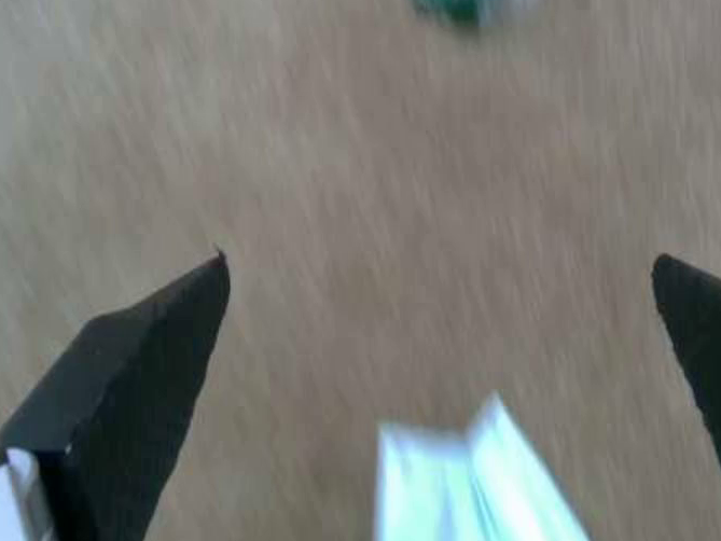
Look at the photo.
Now find how far the spot seen at (486, 524) is from the point at (549, 77). (Unit: centimeters) Roughly is fine. Number only.
Answer: 25
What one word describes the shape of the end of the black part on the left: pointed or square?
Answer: Pointed
At what distance from the camera does the spot seen at (486, 524) appear? (Unit: centimeters) Roughly is fine. Number only.
Answer: 22
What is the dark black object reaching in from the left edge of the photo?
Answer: It is one of the gripper's fingers.
which one is more distant the point at (126, 287) or the point at (598, 46)
Answer: point at (598, 46)
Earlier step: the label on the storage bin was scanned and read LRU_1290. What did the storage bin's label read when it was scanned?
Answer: The storage bin's label read LRU_1290.
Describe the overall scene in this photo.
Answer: A blurry brown, carpet-like surface fills most of the view, with black gripper fingers at the left and right. A pale, bluish-white item with a notched upper edge sits at the bottom. Part of something green and whitish shows at the top edge.
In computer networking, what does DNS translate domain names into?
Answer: IP addresses
Order the point at (647, 513) and the point at (301, 303) by distance to the camera: which is closest?
Answer: point at (647, 513)
